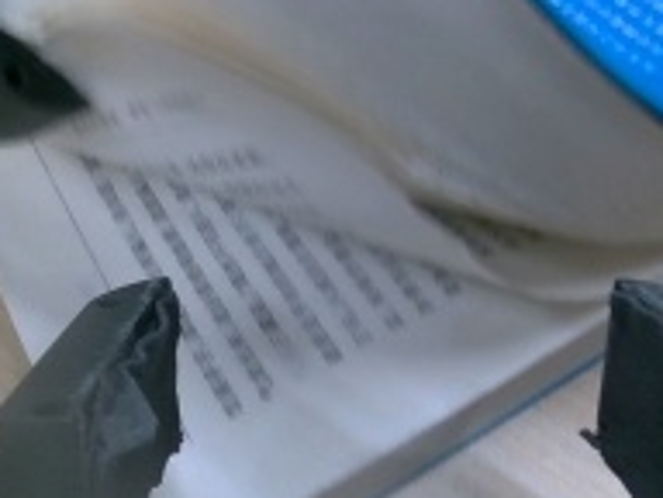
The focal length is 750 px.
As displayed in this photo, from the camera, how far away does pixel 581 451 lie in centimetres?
14.1

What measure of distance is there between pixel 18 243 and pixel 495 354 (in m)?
0.10

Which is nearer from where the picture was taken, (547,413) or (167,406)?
(167,406)

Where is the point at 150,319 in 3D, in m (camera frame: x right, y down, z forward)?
(-0.022, 0.009, 0.091)

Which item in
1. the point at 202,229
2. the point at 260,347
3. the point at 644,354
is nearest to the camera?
the point at 644,354

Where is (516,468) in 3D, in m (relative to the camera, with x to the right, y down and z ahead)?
(0.035, 0.041, 0.139)

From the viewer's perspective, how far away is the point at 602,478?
138 mm

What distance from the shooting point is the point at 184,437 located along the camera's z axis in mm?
123

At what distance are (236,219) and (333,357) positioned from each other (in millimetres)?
43

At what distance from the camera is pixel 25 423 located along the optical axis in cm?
6.5

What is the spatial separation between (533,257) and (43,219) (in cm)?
10.5

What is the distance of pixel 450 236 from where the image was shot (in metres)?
0.14

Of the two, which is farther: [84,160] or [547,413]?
[84,160]

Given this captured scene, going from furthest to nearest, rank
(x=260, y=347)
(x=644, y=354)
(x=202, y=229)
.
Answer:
(x=202, y=229)
(x=260, y=347)
(x=644, y=354)

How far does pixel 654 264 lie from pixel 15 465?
0.385 ft

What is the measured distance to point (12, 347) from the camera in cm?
15.1

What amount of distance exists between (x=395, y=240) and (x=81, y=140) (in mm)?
70

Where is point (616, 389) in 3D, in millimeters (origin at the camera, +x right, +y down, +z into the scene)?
(36, 18, 94)

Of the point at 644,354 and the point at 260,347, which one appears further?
the point at 260,347

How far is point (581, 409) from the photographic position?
14.4 centimetres

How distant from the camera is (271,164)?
149mm

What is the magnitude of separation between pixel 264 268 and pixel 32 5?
61 millimetres

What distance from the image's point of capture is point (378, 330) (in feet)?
0.43
